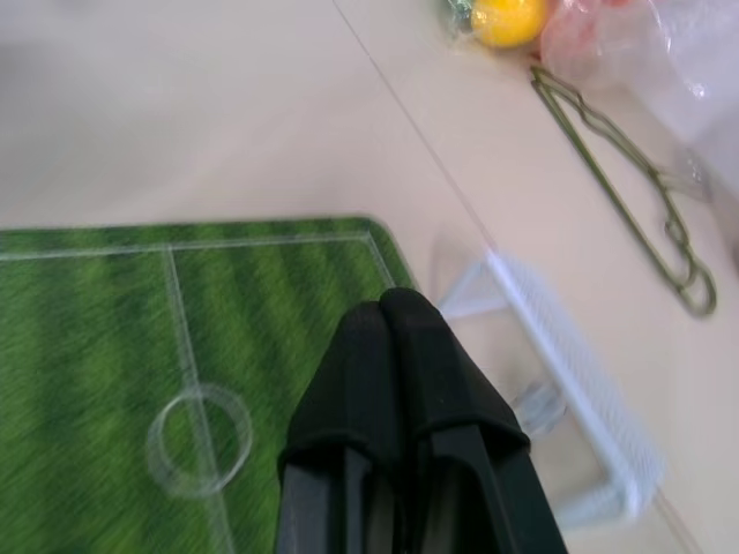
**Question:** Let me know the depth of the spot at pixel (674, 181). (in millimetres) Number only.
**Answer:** 479

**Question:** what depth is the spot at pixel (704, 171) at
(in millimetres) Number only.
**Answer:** 528

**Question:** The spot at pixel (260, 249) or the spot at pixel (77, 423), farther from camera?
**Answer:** spot at pixel (260, 249)

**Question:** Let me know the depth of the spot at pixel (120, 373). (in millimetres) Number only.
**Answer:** 176

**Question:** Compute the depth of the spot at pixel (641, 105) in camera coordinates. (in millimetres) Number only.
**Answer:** 557

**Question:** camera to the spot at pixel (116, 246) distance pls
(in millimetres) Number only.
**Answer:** 206

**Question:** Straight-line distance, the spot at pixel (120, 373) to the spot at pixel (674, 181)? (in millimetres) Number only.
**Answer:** 540

